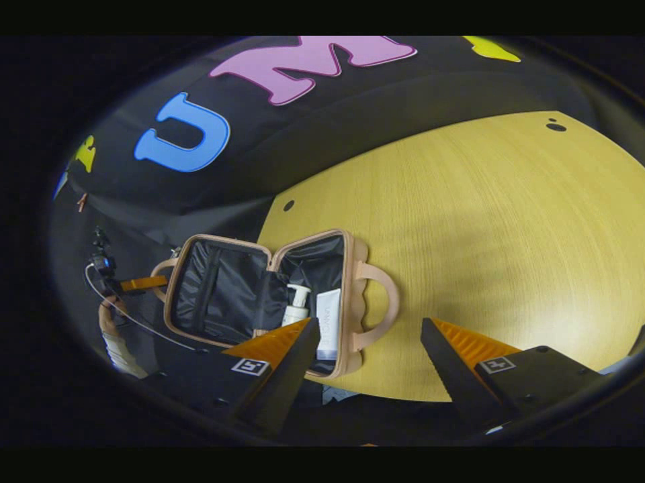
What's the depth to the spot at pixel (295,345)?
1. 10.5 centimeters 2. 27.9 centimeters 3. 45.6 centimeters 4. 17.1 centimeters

1

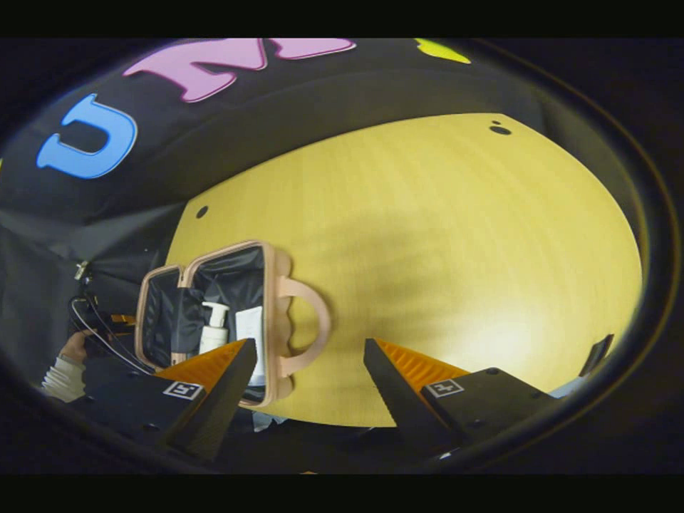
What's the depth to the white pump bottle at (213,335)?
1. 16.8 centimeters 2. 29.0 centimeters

2

